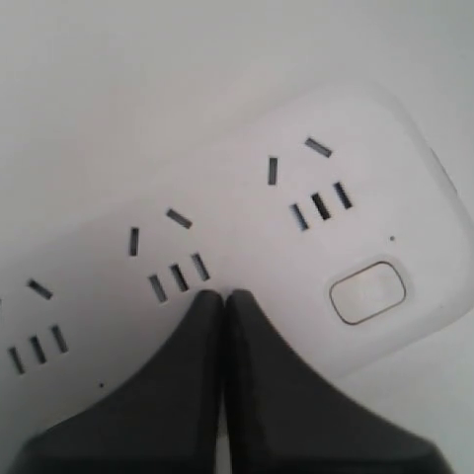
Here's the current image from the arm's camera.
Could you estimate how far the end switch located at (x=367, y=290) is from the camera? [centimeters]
~12.6 cm.

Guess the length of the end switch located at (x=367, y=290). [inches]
~0.8 in.

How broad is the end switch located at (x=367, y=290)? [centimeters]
~1.3 cm.

